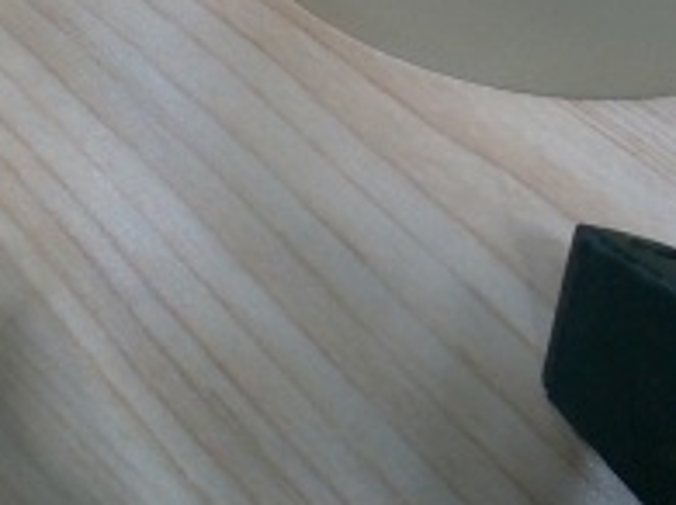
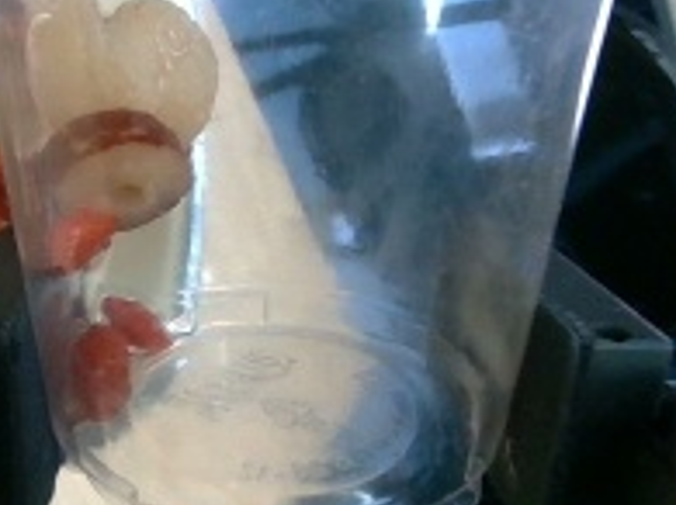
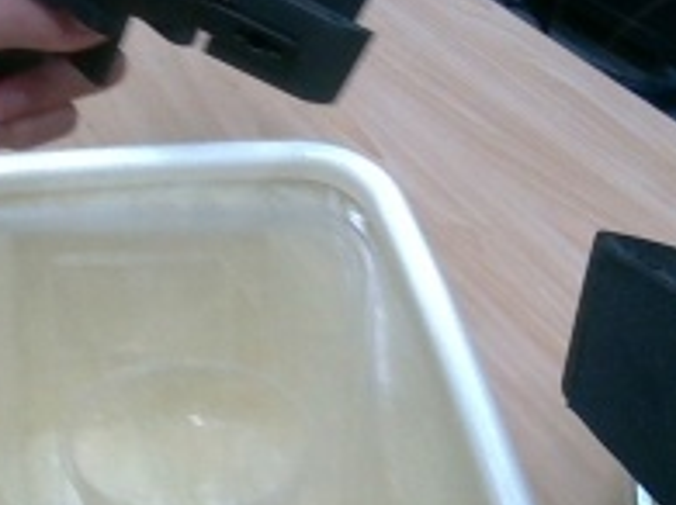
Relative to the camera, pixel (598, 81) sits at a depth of 559 mm.
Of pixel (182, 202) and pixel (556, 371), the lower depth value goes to pixel (182, 202).
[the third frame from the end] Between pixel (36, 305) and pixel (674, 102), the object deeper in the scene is pixel (674, 102).
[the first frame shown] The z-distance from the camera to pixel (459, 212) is 119 mm.
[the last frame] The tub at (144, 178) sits 213 mm from the camera.
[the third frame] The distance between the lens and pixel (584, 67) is 569 mm.
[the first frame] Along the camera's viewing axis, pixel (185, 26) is 127 mm out.
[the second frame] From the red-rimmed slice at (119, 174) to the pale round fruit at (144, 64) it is 10 mm.
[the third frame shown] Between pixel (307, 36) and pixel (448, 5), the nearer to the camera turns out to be pixel (307, 36).
